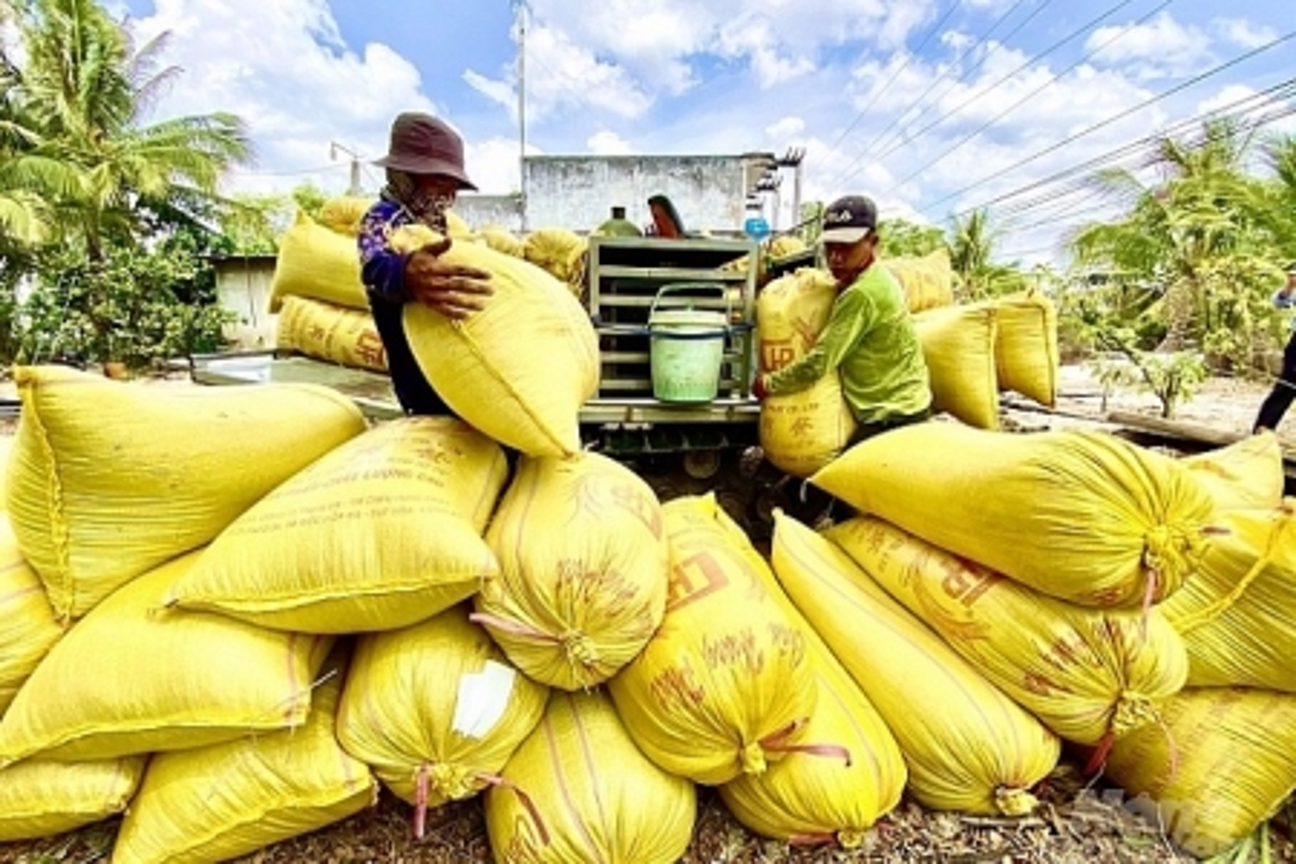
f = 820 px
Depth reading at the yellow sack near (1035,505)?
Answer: 6.1 feet.
